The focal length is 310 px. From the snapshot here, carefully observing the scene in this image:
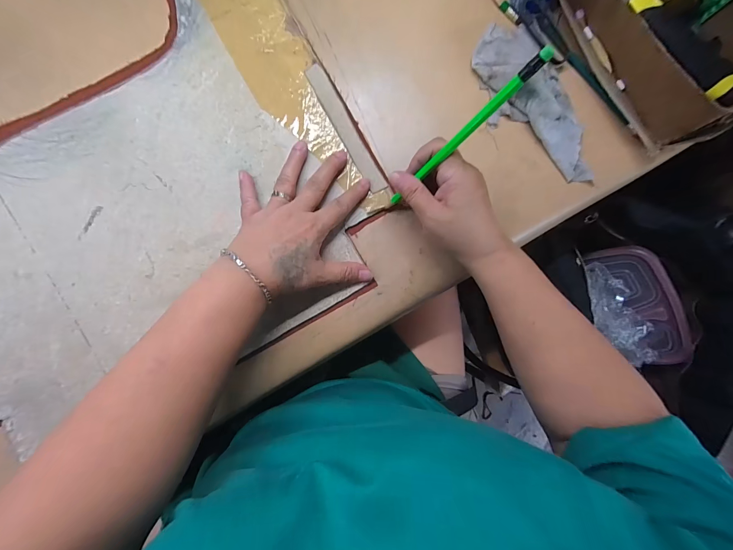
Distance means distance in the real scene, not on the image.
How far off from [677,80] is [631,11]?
0.241 ft

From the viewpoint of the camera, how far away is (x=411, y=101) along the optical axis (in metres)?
0.312

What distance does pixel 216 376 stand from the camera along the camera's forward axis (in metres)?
0.210

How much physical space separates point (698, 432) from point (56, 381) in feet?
2.435

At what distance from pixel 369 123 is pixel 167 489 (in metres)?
0.325

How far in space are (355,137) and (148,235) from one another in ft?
0.700

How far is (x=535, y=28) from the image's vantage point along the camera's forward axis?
31.3 centimetres

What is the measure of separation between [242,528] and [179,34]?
1.268 ft

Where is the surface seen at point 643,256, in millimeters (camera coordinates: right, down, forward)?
(375, -26, 421)

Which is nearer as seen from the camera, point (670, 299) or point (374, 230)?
point (374, 230)

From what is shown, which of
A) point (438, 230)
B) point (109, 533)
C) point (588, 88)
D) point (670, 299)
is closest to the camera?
point (109, 533)

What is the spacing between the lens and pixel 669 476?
0.598 feet

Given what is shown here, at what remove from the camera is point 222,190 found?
293 mm

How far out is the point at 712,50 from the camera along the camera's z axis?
0.982ft

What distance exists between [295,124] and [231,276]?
6.48 inches

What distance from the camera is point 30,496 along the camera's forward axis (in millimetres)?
148

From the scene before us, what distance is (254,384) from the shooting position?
28.9 centimetres

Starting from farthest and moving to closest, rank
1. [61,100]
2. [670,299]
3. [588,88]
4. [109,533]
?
[670,299] > [588,88] > [61,100] > [109,533]

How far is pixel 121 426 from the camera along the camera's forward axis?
171 millimetres

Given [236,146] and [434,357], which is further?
[434,357]

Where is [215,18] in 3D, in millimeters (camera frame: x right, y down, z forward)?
(-142, -240, 291)

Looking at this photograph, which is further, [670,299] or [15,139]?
[670,299]

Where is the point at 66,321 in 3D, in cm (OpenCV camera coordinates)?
(-26.9, 4.2, 27.8)
